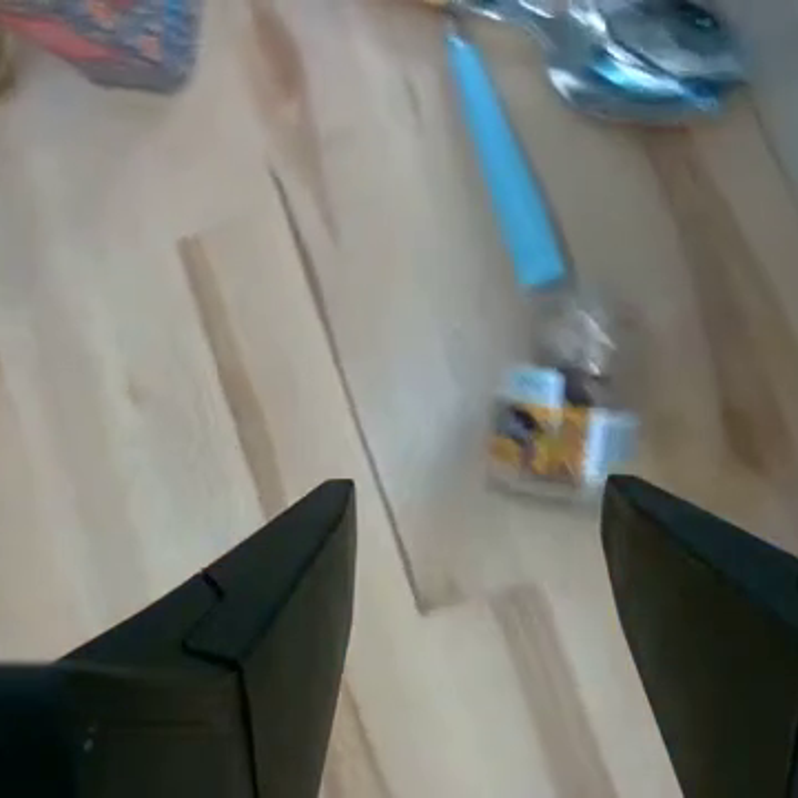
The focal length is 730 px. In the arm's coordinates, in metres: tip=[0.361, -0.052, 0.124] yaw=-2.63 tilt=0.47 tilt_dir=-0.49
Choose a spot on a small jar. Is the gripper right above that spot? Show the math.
Small jar: at (559, 435)
Going straight down, the gripper lands at: (554, 473)
Offset right in the picture ≈ 0.002 m
Offset up in the picture ≈ 0.010 m
Picture right, in the arm's axes = (cos(yaw), sin(yaw)) = (cos(-2.63), sin(-2.63)) = (-0.872, -0.490)
Picture up, in the arm's axes = (-sin(yaw), cos(yaw)) = (0.490, -0.872)
Move = offset right × picture right + offset up × picture up = 0.002 × (-0.872, -0.490) + 0.010 × (0.490, -0.872) = (0.003, -0.010) m
New position = tip + move = (0.361, -0.052) + (0.003, -0.010) = (0.364, -0.062) m
Distance to move = √(0.003² + (-0.010)²) = 0.010 m
Lined up (within 0.02 m)? 0.010 < 0.02, so yes
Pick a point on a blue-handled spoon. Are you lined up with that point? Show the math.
Blue-handled spoon: at (502, 165)
Going straight down, the gripper lands at: (554, 473)
Offset right in the picture ≈ -0.018 m
Offset up in the picture ≈ 0.095 m
Picture right, in the arm's axes = (cos(yaw), sin(yaw)) = (cos(-2.63), sin(-2.63)) = (-0.872, -0.490)
Picture up, in the arm's axes = (-sin(yaw), cos(yaw)) = (0.490, -0.872)
Move = offset right × picture right + offset up × picture up = -0.018 × (-0.872, -0.490) + 0.095 × (0.490, -0.872) = (0.062, -0.074) m
New position = tip + move = (0.361, -0.052) + (0.062, -0.074) = (0.423, -0.126) m
Distance to move = √(0.062² + (-0.074)²) = 0.097 m
Lined up (within 0.02 m)? 0.097 ≥ 0.02, so no
